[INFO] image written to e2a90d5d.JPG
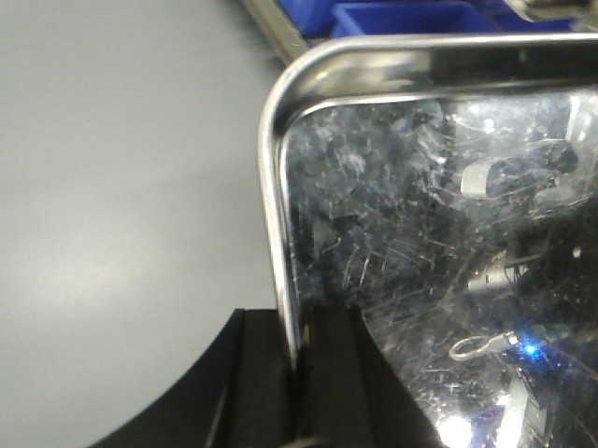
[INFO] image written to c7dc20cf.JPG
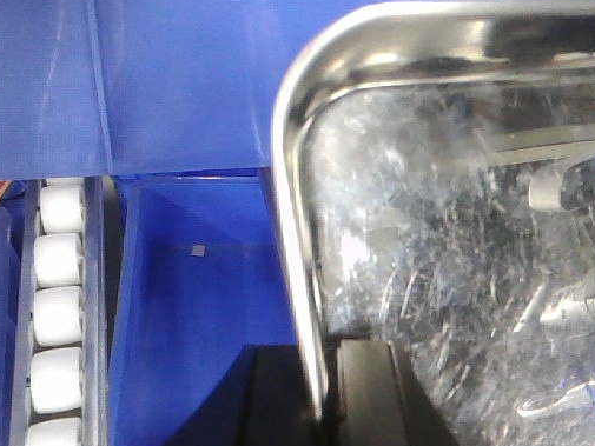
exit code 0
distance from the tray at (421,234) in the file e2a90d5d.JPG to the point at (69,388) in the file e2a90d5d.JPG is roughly 101 cm
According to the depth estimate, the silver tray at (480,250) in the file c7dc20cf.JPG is 15 cm from the camera.
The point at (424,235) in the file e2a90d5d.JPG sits 16 cm from the camera.
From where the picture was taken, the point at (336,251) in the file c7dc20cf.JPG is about 14 cm away.
